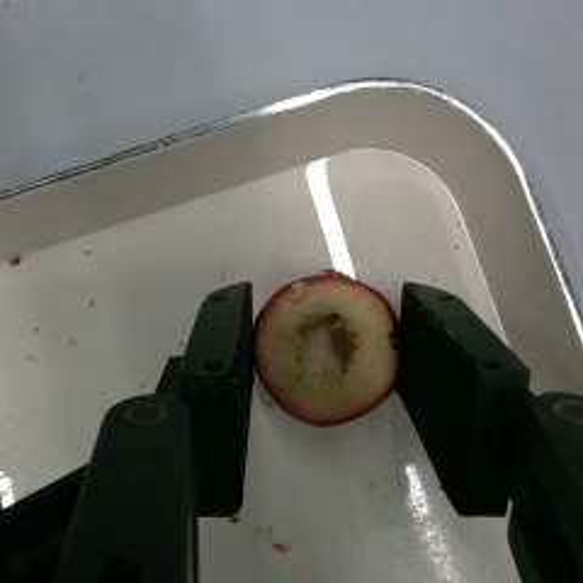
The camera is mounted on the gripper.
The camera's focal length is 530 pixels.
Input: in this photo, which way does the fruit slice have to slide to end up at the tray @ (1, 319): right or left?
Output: left
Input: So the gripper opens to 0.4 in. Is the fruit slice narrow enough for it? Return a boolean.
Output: false
